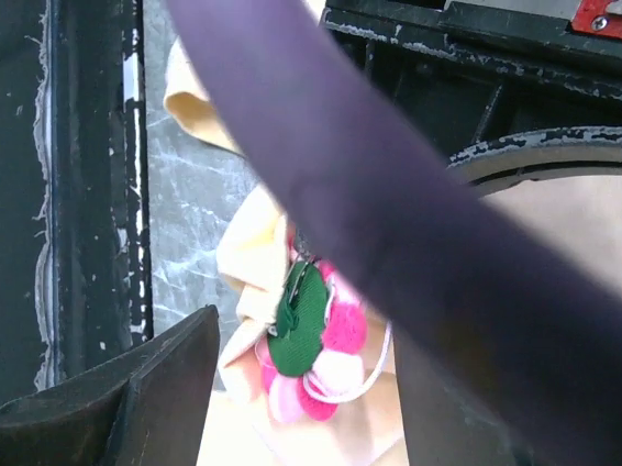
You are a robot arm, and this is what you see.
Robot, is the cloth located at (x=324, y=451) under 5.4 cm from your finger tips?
no

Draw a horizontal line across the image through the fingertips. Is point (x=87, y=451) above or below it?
below

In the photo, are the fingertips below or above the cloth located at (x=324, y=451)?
above

